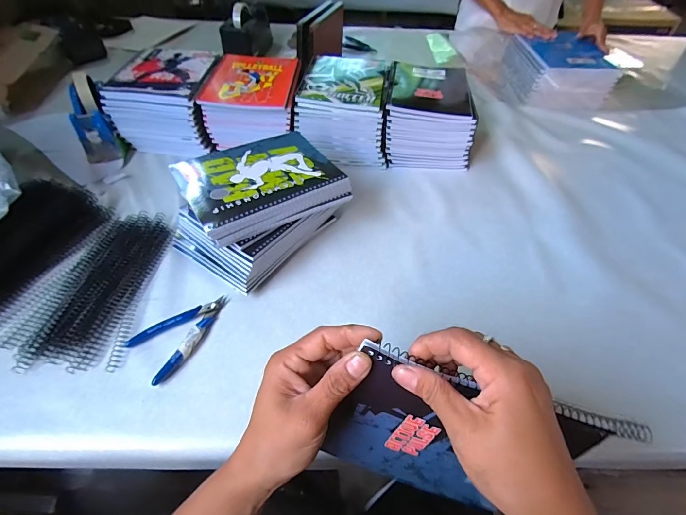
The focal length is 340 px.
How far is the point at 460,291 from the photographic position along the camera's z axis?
1.614 feet

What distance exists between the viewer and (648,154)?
76.4 centimetres

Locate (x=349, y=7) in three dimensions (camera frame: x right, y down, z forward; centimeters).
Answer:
(3.9, -161.3, 221.8)

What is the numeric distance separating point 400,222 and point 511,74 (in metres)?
0.776

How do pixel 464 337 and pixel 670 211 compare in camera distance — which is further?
pixel 670 211

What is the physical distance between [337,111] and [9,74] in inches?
26.76

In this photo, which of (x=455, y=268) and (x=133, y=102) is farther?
(x=133, y=102)

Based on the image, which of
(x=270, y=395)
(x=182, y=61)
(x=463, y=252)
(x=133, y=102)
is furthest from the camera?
(x=182, y=61)

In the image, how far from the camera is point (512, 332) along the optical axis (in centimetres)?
45.4

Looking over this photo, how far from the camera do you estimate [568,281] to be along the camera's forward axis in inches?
20.01

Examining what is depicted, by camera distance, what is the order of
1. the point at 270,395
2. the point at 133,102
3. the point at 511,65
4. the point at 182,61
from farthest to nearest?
1. the point at 511,65
2. the point at 182,61
3. the point at 133,102
4. the point at 270,395

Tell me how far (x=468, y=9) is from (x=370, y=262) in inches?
42.13

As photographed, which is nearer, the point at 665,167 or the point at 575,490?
the point at 575,490

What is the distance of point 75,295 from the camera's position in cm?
43.4

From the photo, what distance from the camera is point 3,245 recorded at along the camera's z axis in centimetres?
44.9

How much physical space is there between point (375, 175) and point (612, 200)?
0.435m

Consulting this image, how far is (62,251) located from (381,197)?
49.2 cm

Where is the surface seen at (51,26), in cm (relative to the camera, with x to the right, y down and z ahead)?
(-74.9, -59.4, 88.5)

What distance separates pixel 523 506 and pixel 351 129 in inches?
22.42

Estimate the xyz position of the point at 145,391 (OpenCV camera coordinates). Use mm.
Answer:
(-219, 148, 381)

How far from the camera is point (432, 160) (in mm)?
661

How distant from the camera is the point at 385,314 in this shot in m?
0.465

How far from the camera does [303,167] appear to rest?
479mm
